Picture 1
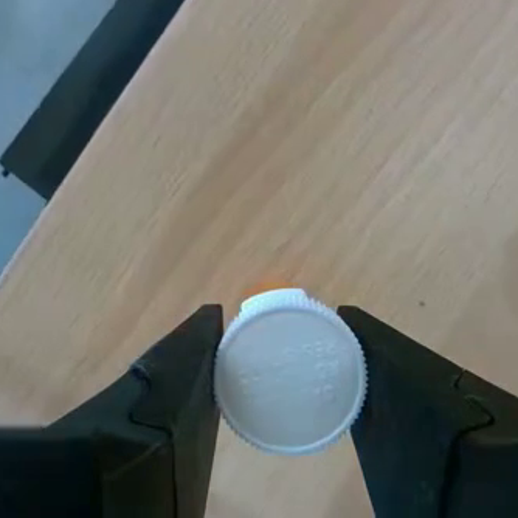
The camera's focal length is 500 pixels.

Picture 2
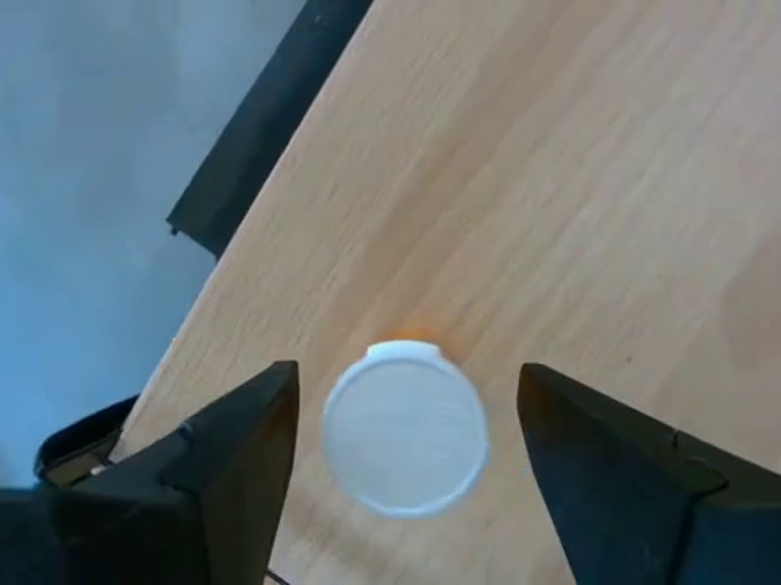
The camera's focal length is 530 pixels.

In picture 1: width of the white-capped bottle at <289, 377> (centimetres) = 2.6
